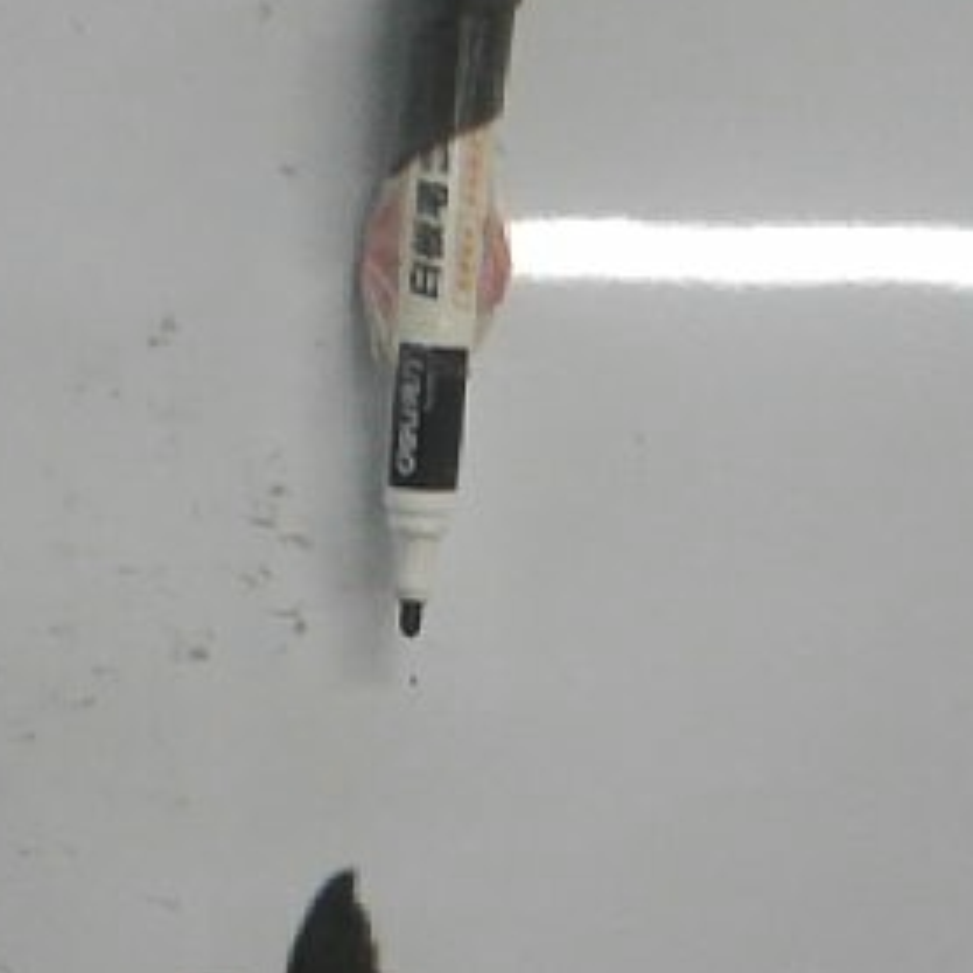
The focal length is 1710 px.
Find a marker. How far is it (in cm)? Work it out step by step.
Position in the image: (439, 260)
Edge pixels: (367, 291), (496, 297)
Span in the image = √((496 - 367)² + (297 - 291)²) = 129 px
Actual span ≈ 2.6 cm
Depth = focal length × actual span / span in the image = 1710 × 2.6 / 129 = 34.5 cm
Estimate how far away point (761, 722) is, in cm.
37.3
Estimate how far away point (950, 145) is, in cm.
34.4
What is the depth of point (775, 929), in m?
0.384
